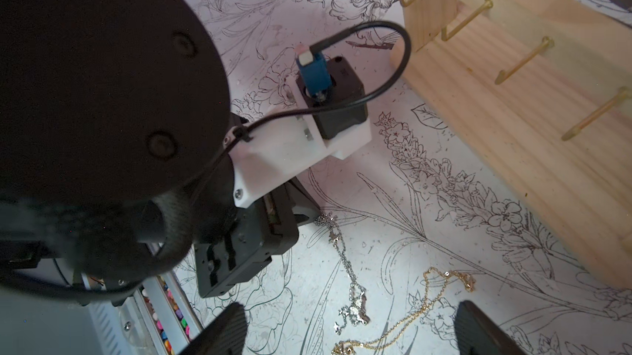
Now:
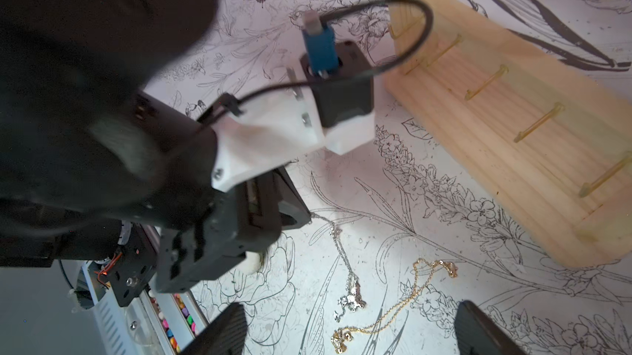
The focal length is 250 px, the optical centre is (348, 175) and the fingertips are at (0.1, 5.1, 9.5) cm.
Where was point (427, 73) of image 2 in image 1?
[443, 49]
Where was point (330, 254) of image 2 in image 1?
[330, 259]
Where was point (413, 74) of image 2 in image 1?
[426, 52]
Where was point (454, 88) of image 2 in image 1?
[476, 69]
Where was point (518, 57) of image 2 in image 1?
[570, 25]
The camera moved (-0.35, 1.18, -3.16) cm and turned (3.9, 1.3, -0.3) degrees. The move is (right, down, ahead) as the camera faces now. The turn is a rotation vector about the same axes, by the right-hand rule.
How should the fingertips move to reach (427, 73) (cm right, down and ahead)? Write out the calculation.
Same point in image 1: (443, 49)
Lens distortion: small
With the camera's turn undone = (443, 49) rotated by (-3.9, -1.3, 0.3) degrees = (434, 71)
Disparity in x = 434 − 427 = 7 px, too small to triangulate
Depth ≈ 26.8 cm
Right of the camera ≈ 8.5 cm
Down from the camera ≈ -10.2 cm
From the fingertips = (right, down, depth) − fingertips = (8.5, -10.2, 26.8) − (0.1, 5.1, 9.5) = (8.4, -15.3, 17.3) cm
Would closing now pinch that exact spot? no
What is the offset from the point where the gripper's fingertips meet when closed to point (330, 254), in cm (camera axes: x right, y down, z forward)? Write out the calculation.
Same point in image 1: (330, 259)
Lens distortion: small
With the camera's turn undone = (330, 259) rotated by (-3.9, -1.3, 0.3) degrees = (323, 278)
Disparity in y = 278 − 254 = 24 px
Pixels from centre = 278 − 175 = 103 px
Depth = (focal length × move down − pixels from centre × move ahead) / disparity = (250 × 1.18 − 103 × (-3.16)) / 24 = (295 − (-325.48)) / 24 = 620.48 / 24 = 25.9 cm
Right of the camera ≈ -1.9 cm
Down from the camera ≈ 7.7 cm
From the fingertips = (right, down, depth) − fingertips = (-1.9, 7.7, 25.9) − (0.1, 5.1, 9.5) = (-2.0, 2.6, 16.4) cm
Would closing now pinch that exact spot? no
